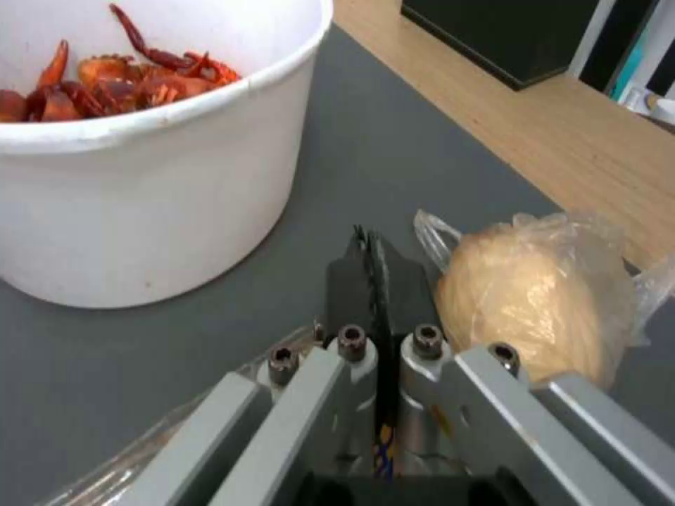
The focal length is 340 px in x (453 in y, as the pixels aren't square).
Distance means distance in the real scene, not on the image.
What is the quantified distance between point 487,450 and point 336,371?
3.3 centimetres

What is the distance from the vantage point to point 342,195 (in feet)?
0.811

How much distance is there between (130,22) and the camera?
0.269 metres

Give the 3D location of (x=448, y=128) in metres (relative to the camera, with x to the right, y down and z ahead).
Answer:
(0.102, -0.086, 0.315)

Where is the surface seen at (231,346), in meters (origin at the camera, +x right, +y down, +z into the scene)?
(-0.054, 0.036, 0.175)

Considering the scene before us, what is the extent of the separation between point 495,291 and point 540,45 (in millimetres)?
334

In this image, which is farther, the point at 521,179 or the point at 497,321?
the point at 521,179

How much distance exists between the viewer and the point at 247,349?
175 millimetres

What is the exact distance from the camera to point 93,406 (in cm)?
15.3

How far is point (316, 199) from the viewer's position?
24.2 cm

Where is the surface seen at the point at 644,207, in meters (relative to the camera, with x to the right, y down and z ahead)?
(0.253, -0.028, 0.280)

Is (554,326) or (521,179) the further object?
(521,179)

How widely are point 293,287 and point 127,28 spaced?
8.39 inches

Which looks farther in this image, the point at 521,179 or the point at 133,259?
the point at 521,179

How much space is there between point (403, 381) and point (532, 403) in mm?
32

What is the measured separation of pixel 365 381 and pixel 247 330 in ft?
0.355

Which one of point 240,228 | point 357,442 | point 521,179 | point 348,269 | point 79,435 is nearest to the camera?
point 357,442

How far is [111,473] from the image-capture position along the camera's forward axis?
13.9 cm

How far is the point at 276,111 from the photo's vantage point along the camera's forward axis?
0.160 meters

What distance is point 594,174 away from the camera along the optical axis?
30.1 centimetres

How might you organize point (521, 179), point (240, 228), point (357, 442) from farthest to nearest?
1. point (521, 179)
2. point (240, 228)
3. point (357, 442)

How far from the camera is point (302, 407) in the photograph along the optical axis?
0.067m
